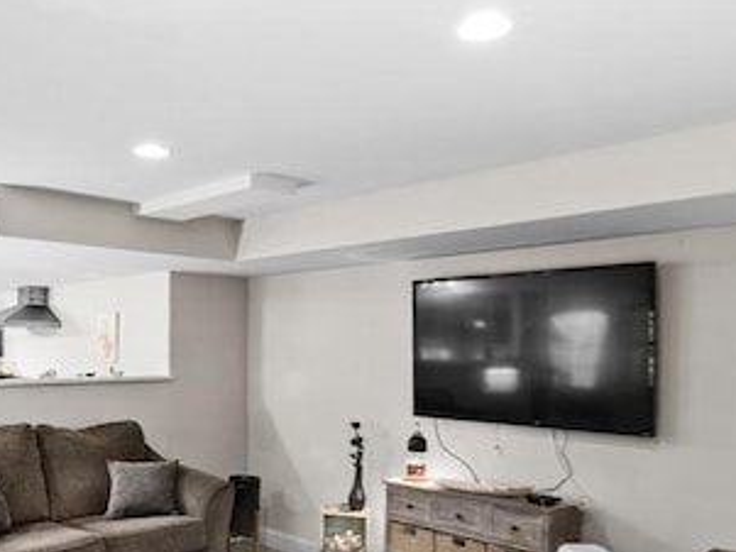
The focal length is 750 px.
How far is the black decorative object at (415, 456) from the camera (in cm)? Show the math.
Opposite edges: (417, 425), (415, 480)
Physical size ~ 33.8 cm
Apparent size = sqrt((417 - 415)**2 + (480 - 425)**2) = 55 px
Depth = focal length * physical size / apparent size = 750 * 33.8 / 55 = 460.9 cm
